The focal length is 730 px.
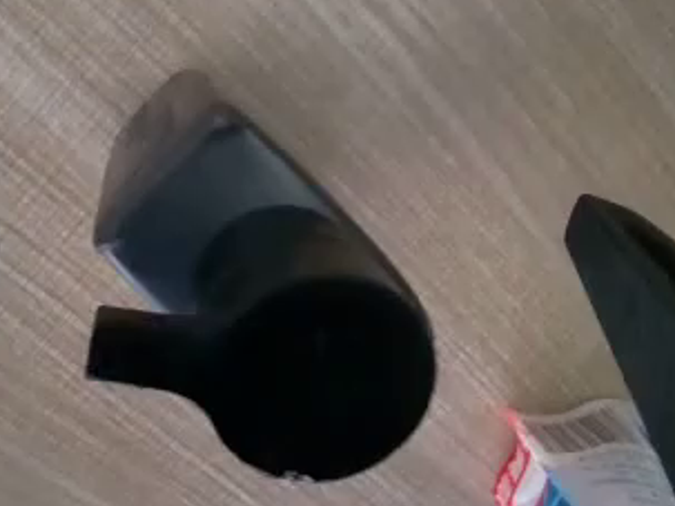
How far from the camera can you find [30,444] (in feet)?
0.75

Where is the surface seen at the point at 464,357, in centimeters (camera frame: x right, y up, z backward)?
(4.2, -3.6, -26.1)

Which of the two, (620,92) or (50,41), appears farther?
(620,92)

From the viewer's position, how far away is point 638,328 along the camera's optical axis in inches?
4.20

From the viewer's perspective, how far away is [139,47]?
19.9cm

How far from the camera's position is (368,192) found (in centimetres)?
23.1

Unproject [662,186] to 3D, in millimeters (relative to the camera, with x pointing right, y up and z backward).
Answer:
(105, 22, -258)

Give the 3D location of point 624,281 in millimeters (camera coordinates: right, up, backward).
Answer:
(40, -4, -110)

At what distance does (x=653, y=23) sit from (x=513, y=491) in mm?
161

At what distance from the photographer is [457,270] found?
0.25 metres

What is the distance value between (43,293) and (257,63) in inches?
3.72

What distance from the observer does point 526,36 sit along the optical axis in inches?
9.01

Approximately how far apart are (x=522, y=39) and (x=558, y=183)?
4.8 cm

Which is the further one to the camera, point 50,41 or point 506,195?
point 506,195

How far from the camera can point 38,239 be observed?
8.18 inches

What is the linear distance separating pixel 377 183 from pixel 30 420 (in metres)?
0.14

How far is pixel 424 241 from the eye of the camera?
0.24 metres

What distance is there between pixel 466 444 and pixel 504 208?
0.09 m

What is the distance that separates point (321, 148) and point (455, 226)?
0.05 metres

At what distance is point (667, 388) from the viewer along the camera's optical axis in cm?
10.1
